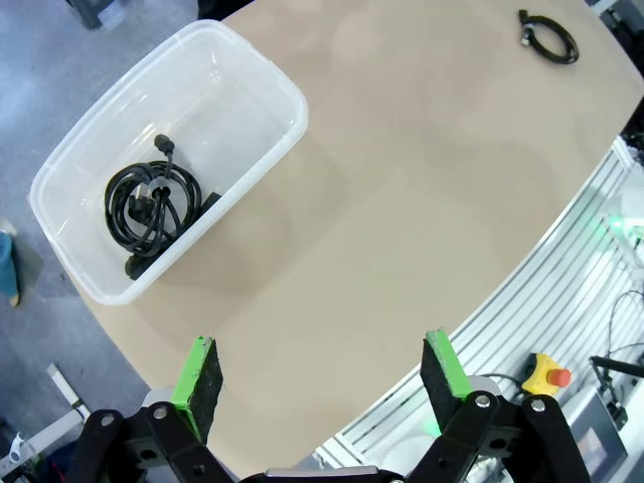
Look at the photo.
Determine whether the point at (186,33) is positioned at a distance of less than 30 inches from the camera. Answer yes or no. yes
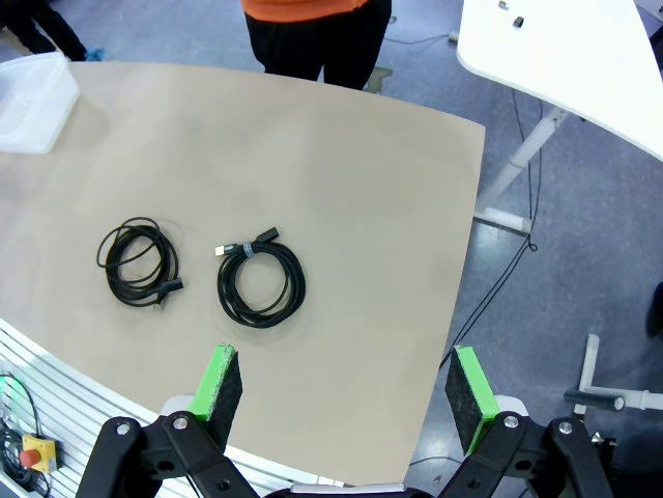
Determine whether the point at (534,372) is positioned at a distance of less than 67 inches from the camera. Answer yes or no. yes
